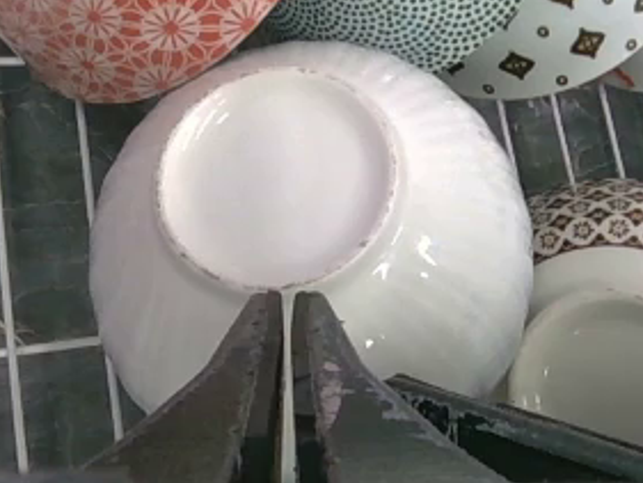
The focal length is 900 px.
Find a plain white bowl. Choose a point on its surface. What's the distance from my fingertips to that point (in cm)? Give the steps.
Where the fingertips would meet: pixel (284, 313), depth ≈ 14.9 cm
Plain white bowl: pixel (319, 165), depth ≈ 19.2 cm
Forward = object depth − fingertip depth = 19.2 − 14.9 = 4.3 cm
Right of the fingertips ≈ 0.7 cm
Down from the fingertips ≈ -2.6 cm
Straight-line distance = √(forward² + right² + down²) = √(4.3² + 0.7² + (-2.6)²) = 5.1 cm
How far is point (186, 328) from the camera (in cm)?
18.7
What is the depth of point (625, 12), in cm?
27.0
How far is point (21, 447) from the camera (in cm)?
26.8
